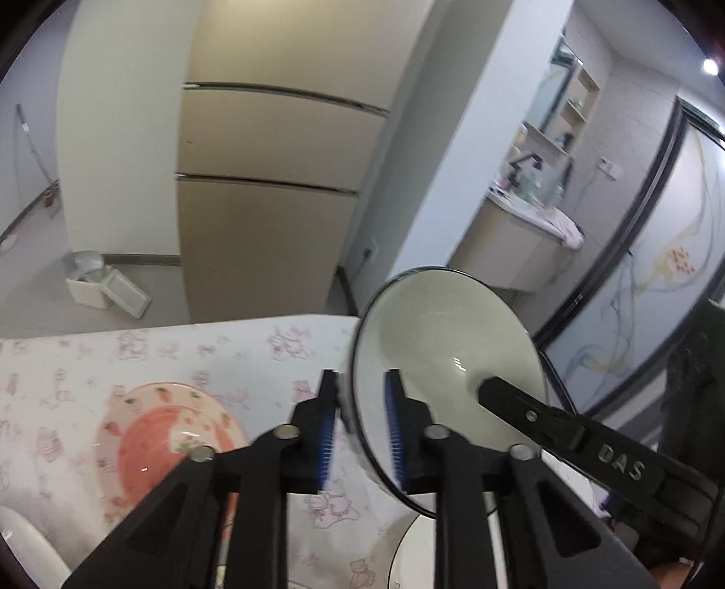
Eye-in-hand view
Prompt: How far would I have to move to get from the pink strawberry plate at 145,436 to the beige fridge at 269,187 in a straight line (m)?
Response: Around 0.650 m.

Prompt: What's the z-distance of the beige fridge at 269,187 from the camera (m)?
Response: Around 0.671 m.

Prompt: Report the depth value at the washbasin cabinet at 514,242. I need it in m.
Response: Around 1.112 m.

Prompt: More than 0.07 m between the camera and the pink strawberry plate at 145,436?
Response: Yes.

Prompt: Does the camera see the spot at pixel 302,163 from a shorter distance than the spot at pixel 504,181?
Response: Yes.

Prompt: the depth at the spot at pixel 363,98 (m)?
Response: Around 0.568 m.

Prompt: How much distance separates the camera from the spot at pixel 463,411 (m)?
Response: Around 0.148 m.

